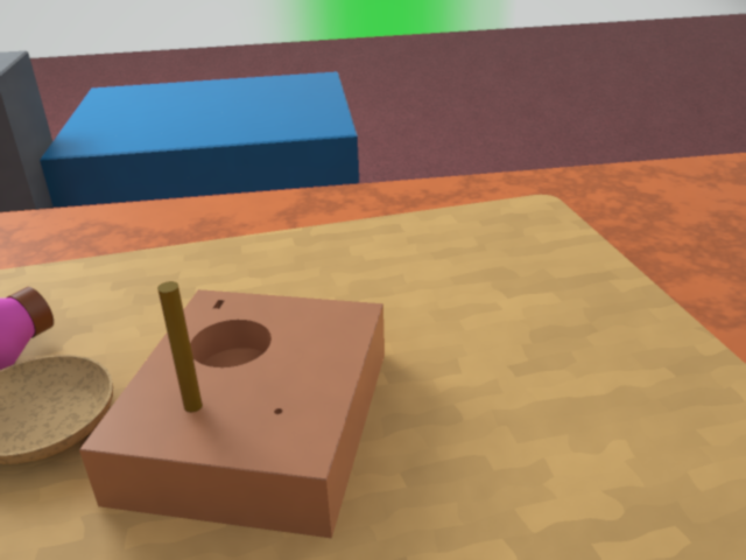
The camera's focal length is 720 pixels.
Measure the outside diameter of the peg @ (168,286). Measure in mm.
9
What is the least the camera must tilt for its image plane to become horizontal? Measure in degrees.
59
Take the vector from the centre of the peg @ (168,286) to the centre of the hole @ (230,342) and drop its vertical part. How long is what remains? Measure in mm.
53
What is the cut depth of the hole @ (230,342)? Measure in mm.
20
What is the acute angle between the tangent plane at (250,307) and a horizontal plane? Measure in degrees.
0
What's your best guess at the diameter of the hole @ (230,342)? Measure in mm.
45
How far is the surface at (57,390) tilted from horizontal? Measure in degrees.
2
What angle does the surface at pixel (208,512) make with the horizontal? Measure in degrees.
90
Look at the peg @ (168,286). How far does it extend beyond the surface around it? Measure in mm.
69
